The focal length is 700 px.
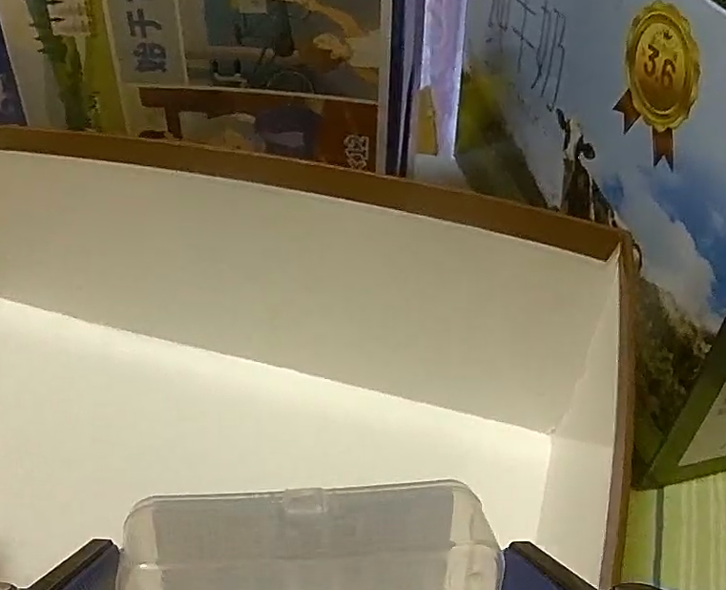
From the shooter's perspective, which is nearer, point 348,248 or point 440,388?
point 348,248

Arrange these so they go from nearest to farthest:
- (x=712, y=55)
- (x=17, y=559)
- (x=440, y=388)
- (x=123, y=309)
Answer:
(x=712, y=55) < (x=17, y=559) < (x=440, y=388) < (x=123, y=309)

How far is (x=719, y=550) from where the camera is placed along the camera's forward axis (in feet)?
0.891

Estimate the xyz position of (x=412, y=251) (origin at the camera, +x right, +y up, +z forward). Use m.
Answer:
(0.019, 0.016, 0.267)

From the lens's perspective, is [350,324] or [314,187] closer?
[314,187]

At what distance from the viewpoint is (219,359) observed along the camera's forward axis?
341 mm

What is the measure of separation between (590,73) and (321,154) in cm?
12.3

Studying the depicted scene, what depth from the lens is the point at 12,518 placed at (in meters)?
0.273

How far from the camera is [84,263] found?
0.326 meters

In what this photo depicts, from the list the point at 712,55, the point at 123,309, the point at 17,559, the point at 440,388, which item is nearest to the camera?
the point at 712,55

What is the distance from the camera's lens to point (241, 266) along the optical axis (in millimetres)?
299

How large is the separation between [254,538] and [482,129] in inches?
13.75

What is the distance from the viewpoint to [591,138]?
29.4 cm

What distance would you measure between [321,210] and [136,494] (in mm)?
142

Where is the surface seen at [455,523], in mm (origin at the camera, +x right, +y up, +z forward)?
(17, -42, 126)

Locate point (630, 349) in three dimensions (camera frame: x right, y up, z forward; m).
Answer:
(0.081, -0.015, 0.205)

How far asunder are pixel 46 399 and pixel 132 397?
0.045 meters

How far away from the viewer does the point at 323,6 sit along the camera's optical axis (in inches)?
10.48

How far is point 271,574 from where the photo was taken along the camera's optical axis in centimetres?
11.8

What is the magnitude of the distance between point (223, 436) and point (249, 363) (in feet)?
0.140

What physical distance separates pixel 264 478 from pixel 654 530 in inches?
6.76

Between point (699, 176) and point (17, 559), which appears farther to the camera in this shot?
point (17, 559)

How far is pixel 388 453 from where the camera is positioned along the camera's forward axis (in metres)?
0.306
